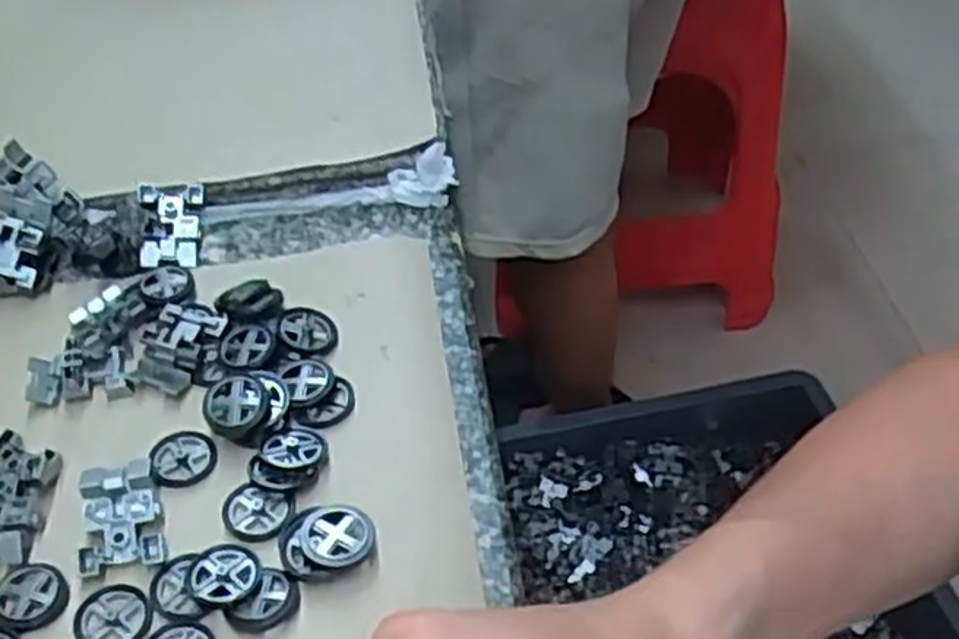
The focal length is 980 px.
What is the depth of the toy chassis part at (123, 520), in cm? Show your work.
Edge pixels: (98, 467), (98, 578)
Physical size: about 4.3 cm
Size in the image = 578 - 467 = 111 px
Depth = focal length * physical size / size in the image = 980 * 4.3 / 111 = 38.0 cm
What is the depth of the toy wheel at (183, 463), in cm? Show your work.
Edge pixels: (148, 459), (217, 459)
Physical size: about 2.9 cm
Size in the image = 217 - 148 = 69 px
Depth = focal length * physical size / size in the image = 980 * 2.9 / 69 = 41.2 cm
